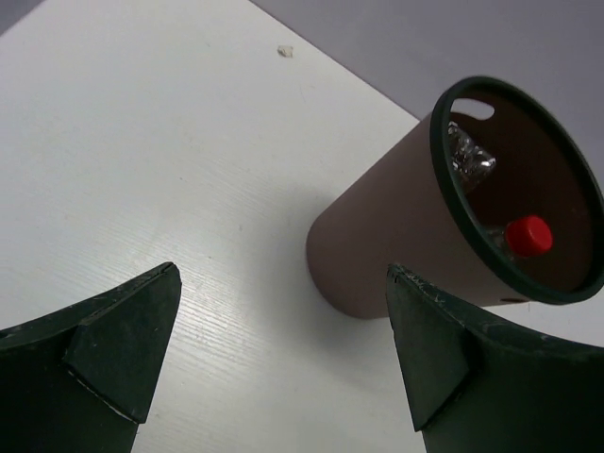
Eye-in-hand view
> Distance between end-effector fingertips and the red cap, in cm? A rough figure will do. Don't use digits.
Twenty-four centimetres.
